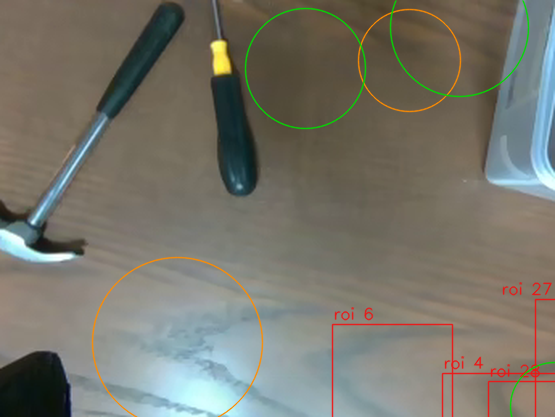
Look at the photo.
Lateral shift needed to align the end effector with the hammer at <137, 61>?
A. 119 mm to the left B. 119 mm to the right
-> A
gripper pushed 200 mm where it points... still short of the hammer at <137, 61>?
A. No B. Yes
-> B
